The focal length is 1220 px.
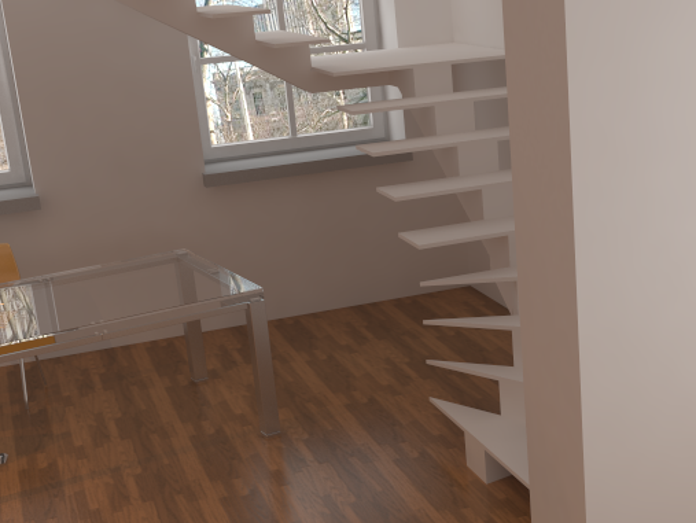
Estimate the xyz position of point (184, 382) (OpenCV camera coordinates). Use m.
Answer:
(-0.91, 0.68, 6.93)

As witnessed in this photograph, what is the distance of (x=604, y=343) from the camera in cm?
412

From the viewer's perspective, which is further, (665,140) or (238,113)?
(238,113)

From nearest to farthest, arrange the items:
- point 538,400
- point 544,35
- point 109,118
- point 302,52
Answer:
point 544,35, point 538,400, point 302,52, point 109,118

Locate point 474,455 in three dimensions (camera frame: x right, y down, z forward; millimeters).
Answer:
(555, 854, 5317)

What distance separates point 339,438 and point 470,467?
0.77 m

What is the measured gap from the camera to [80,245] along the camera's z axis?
296 inches

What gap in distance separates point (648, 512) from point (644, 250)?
0.99 meters

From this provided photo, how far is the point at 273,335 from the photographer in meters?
7.62

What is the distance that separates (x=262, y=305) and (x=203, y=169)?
1.98m

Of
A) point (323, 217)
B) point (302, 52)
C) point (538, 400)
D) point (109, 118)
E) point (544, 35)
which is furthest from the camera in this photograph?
point (323, 217)

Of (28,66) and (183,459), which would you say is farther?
(28,66)

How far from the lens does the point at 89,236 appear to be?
7.52 meters

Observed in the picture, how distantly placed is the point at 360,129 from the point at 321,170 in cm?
59

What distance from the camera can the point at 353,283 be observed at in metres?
8.06

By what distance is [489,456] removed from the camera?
5202mm

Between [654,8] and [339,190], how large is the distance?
13.6 feet

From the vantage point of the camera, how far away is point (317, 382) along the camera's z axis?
22.0ft

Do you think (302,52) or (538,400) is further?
(302,52)

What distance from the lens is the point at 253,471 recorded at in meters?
5.62

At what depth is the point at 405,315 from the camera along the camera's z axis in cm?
778

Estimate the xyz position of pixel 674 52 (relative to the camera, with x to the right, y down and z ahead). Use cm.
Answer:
(108, -69, 397)

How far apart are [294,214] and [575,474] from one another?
3891 mm
